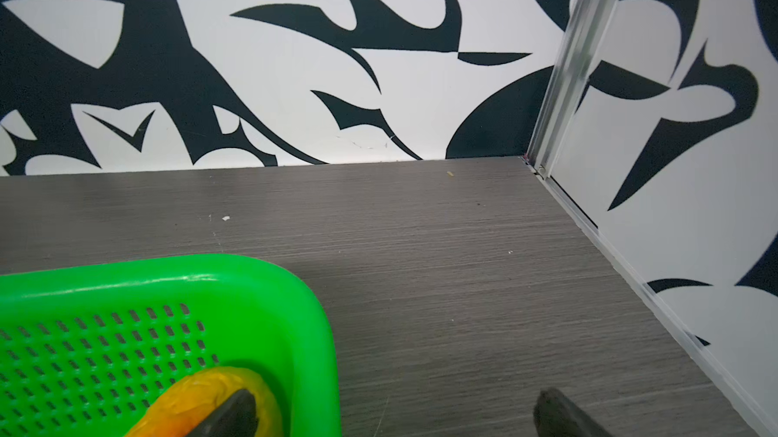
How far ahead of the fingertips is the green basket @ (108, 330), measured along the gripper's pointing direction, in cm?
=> 4.6cm or so.
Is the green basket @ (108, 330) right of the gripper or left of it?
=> For the green basket @ (108, 330), it's left.
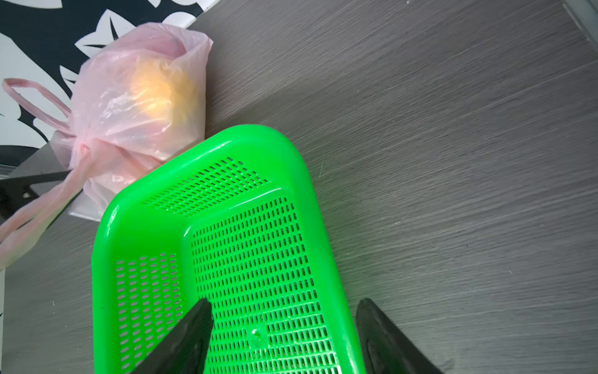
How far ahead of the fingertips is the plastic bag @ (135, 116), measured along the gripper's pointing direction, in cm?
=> 19.2cm or so.
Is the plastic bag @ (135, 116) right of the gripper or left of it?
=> For the plastic bag @ (135, 116), it's left.
